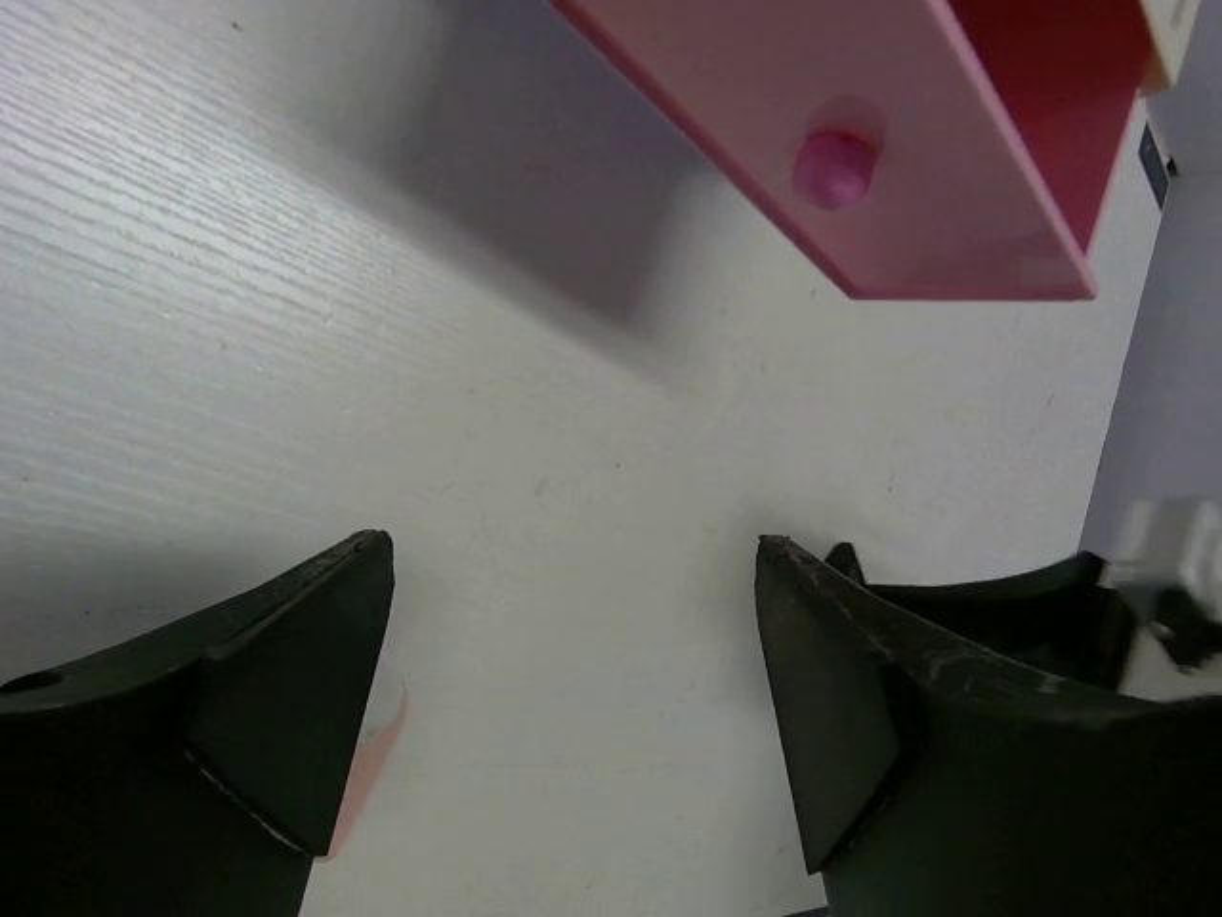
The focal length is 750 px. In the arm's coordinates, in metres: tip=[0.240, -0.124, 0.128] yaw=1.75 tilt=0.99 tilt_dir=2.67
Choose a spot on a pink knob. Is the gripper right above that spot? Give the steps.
Pink knob: pixel (833, 170)
Going straight down, the gripper lands at: (328, 476)
Gap right in the image: about 0.075 m
Gap up in the image: about 0.082 m
Image right, in the arm's axes = (cos(yaw), sin(yaw)) = (cos(1.75), sin(1.75)) = (-0.178, 0.984)
Image up, in the arm's axes = (-sin(yaw), cos(yaw)) = (-0.984, -0.178)
Move = gap right * image right + gap up * image up = 0.075 * (-0.178, 0.984) + 0.082 * (-0.984, -0.178) = (-0.094, 0.059) m
Goal = tip + move = (0.240, -0.124) + (-0.094, 0.059) = (0.146, -0.065) m
Distance to move = sqrt((-0.094)^2 + 0.059^2) = 0.111 m
Lined up (within 0.02 m)? 0.111 >= 0.02, so no
